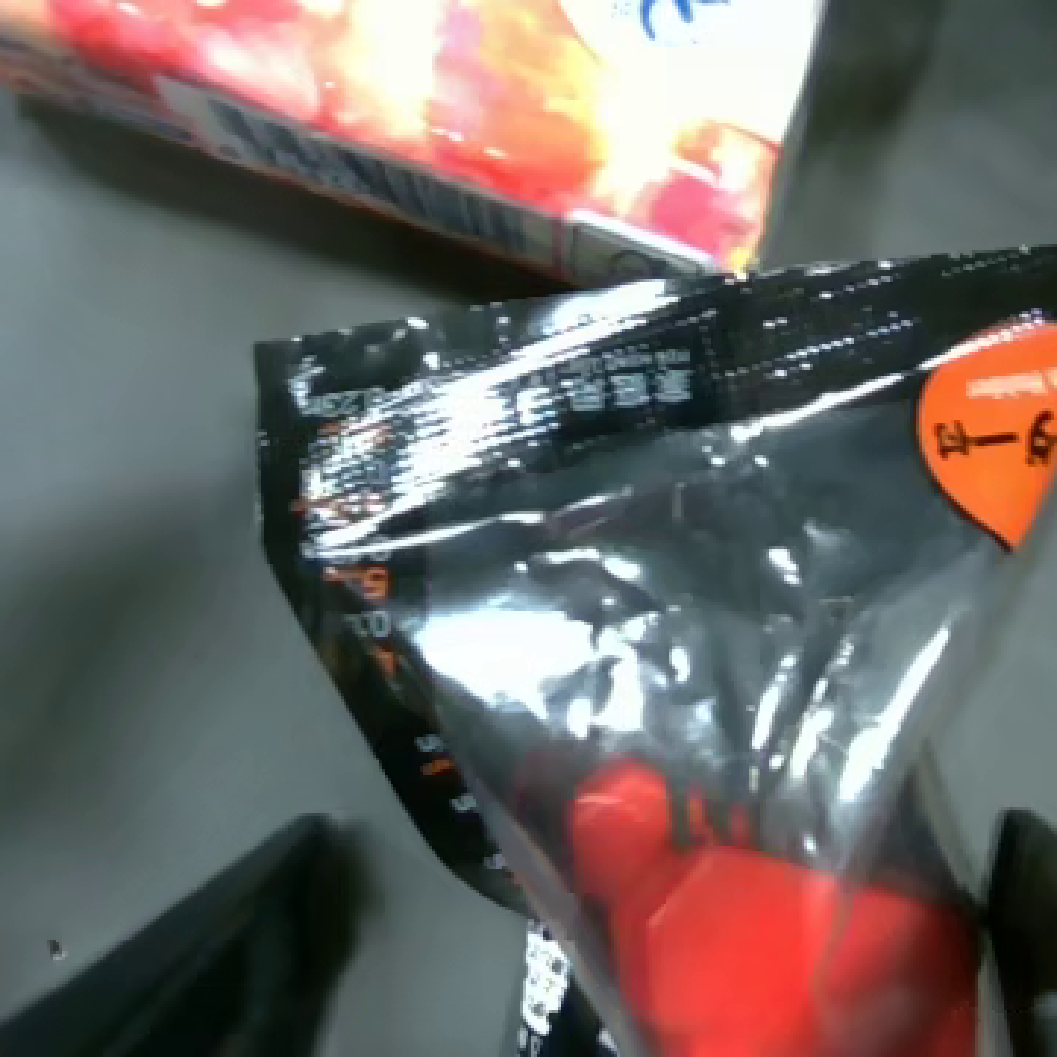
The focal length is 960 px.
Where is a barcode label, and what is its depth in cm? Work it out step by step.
Pixel: (251, 136)
Edge pixels: (168, 107), (557, 249)
Apparent size = √((557 - 168)² + (249 - 107)²) = 414 px
Physical size ≈ 3.3 cm
Distance = focal length · physical size / apparent size = 960 · 3.3 / 414 = 7.7 cm
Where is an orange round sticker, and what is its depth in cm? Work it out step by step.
Pixel: (1008, 386)
Edge pixels: (956, 504), (1036, 328)
Apparent size = √((1036 - 956)² + (504 - 328)²) = 193 px
Physical size ≈ 1.6 cm
Distance = focal length · physical size / apparent size = 960 · 1.6 / 193 = 8.0 cm
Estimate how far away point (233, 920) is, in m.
0.071
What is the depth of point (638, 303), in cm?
7.7
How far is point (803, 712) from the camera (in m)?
0.073
